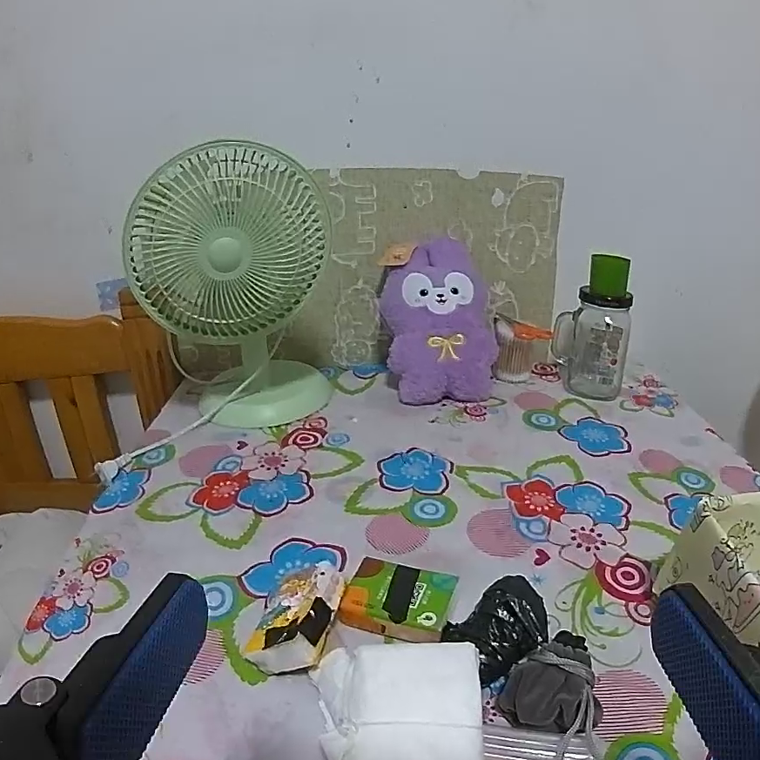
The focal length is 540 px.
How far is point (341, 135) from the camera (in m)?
0.642
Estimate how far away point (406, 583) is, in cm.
36.3
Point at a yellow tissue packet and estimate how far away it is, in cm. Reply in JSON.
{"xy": [291, 619], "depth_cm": 31.6}
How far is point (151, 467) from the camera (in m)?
0.524
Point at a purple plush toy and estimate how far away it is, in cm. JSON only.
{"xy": [439, 332], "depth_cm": 65.7}
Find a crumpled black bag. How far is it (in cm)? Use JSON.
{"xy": [504, 619], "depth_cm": 32.0}
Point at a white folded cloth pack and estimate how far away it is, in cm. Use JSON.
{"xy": [404, 715], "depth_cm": 23.8}
